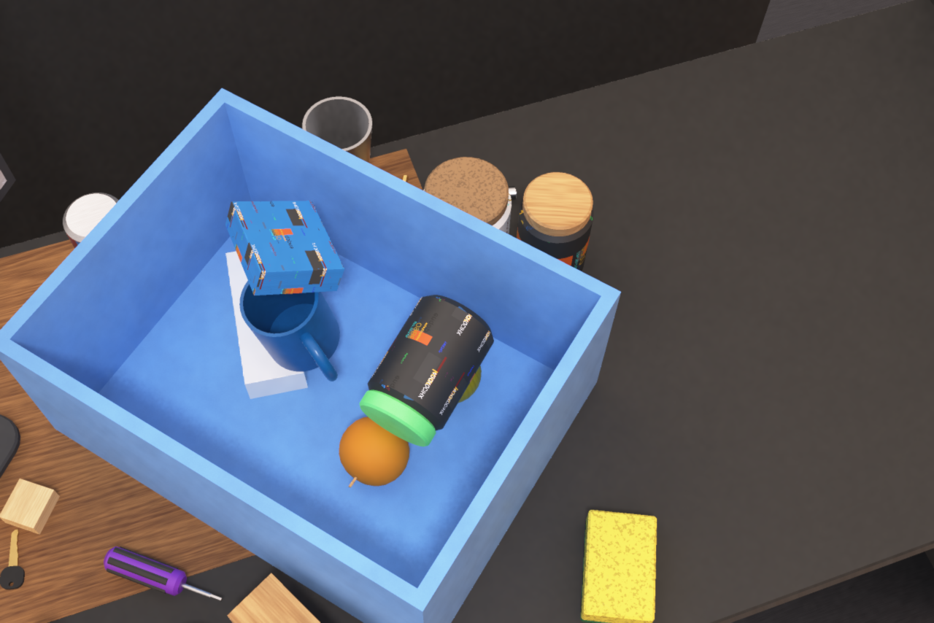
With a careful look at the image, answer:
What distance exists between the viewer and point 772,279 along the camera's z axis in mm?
1110

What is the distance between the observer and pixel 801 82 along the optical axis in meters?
1.23

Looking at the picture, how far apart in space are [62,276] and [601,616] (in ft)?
1.70

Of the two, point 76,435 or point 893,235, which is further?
point 893,235

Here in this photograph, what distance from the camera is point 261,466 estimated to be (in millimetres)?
1005

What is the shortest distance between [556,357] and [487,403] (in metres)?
0.08

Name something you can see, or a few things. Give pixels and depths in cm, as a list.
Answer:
- sponge (619, 568): 93.9 cm
- mug (299, 339): 94.8 cm

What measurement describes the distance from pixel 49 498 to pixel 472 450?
0.37 m

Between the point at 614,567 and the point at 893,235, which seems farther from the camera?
the point at 893,235

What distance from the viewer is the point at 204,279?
1097mm

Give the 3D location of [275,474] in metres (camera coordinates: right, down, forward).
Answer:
(-0.171, 0.146, 1.001)

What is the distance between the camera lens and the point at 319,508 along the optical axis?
987mm

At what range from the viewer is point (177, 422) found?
1.02 m

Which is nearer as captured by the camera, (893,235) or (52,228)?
(893,235)

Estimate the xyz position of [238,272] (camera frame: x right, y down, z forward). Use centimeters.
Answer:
(-21.7, -3.7, 106.3)

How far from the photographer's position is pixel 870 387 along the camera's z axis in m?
1.05

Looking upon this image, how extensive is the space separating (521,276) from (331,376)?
0.18 m

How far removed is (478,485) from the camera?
999mm
